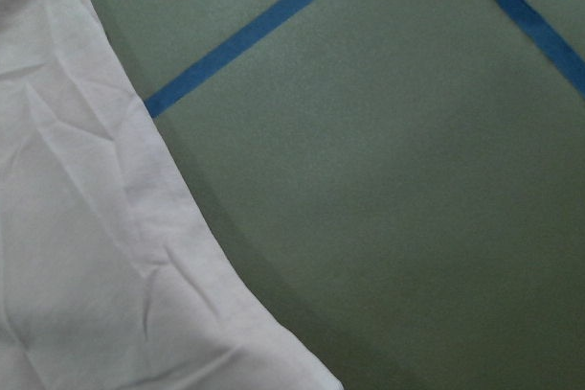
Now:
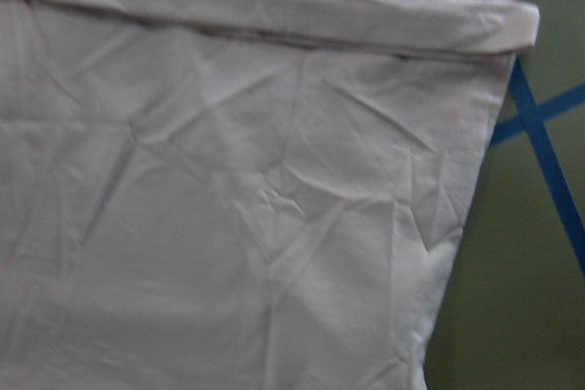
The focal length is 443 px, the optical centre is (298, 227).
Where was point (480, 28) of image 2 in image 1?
out of view
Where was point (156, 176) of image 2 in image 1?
out of view
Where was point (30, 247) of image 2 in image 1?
out of view
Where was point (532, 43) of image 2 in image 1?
out of view
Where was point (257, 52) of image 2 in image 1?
out of view
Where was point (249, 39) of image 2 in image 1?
out of view
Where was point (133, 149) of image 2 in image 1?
out of view
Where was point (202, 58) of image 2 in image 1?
out of view
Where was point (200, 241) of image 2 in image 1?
out of view
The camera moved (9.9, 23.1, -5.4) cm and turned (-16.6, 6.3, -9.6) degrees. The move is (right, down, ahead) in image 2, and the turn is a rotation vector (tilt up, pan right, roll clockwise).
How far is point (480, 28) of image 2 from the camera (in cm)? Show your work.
Same point in image 1: out of view, so can't triangulate
Depth by eye ≈ 23.7 cm
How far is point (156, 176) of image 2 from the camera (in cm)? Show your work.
Same point in image 1: out of view, so can't triangulate
Depth by eye ≈ 25.8 cm
